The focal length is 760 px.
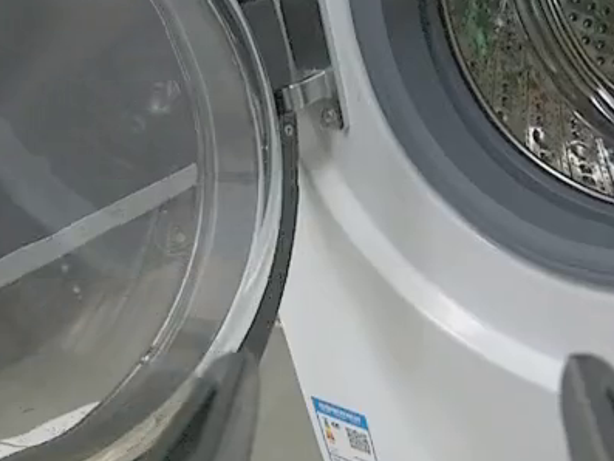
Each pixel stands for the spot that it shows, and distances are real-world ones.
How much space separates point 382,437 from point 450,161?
27.8 cm

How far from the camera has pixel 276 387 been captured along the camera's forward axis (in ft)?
3.15

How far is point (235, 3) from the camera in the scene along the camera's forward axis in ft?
1.60

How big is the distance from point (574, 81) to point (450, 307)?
366 mm

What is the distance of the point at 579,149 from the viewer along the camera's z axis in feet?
2.53

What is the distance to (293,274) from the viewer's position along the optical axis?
636mm

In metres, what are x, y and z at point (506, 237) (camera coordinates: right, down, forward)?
(0.131, 0.004, 0.492)

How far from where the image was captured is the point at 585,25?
773 millimetres

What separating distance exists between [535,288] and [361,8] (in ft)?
0.69

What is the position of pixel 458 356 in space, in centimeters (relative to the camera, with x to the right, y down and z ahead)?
(11.0, 9.1, 54.0)

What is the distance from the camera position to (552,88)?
78.5cm

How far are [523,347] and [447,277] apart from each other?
0.07 m

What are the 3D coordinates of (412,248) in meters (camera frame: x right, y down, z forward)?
(0.077, 0.013, 0.551)

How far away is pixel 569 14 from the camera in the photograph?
77.5 centimetres

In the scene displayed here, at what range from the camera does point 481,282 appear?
0.52m

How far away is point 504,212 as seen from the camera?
1.598ft
